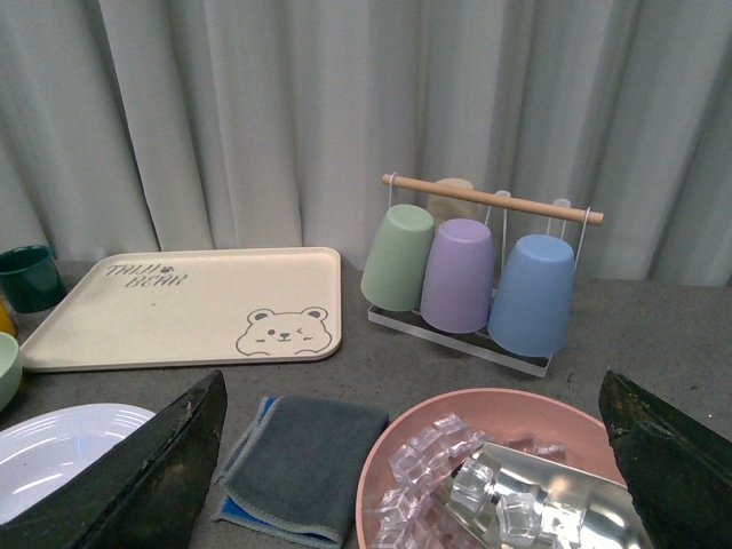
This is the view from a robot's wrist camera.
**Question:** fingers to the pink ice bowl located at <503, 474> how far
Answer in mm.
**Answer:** 251

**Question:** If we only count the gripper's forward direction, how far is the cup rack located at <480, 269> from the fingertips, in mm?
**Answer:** 334

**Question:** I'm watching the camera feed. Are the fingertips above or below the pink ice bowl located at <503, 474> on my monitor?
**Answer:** above

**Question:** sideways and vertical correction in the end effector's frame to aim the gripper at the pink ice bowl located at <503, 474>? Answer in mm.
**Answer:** right: 85, down: 200

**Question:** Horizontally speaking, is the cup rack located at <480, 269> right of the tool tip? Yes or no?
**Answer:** yes

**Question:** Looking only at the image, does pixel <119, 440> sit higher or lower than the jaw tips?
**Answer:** lower

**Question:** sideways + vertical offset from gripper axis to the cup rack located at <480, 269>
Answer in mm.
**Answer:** right: 108, down: 154

